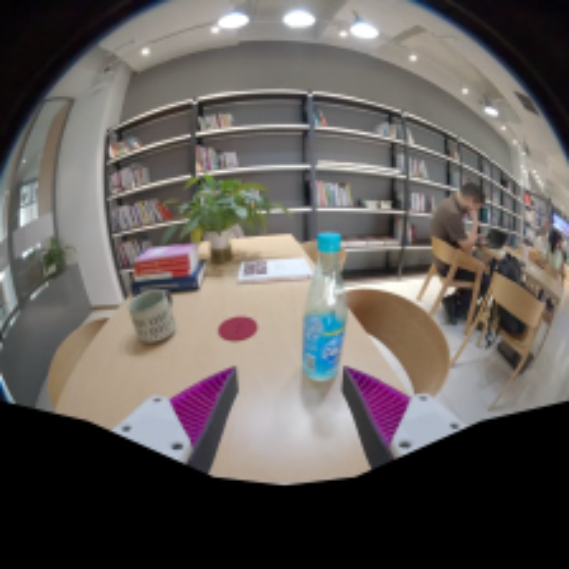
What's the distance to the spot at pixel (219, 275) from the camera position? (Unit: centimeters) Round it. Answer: Maybe 77 centimeters.
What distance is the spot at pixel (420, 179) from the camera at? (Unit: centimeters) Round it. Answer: Around 202 centimeters.
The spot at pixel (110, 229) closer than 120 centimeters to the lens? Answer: no
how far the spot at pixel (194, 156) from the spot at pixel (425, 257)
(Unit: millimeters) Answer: Just about 3240 millimeters.
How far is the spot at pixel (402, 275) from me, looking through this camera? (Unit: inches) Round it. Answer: I'd say 100 inches.
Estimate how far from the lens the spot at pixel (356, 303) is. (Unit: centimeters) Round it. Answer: Somewhere near 71 centimeters.
